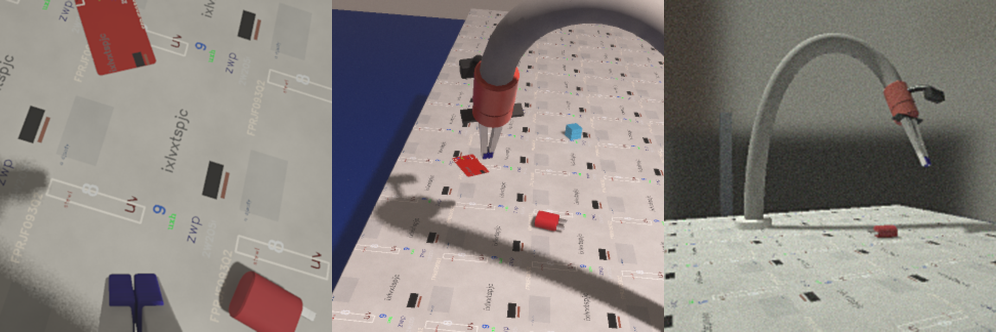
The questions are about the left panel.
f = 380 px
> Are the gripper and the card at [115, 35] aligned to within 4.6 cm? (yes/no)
No.
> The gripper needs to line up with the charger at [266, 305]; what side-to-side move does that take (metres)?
0.104 m right.
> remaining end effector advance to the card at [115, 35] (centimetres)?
22.9 cm.
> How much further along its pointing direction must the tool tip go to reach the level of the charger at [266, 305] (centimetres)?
11.1 cm.
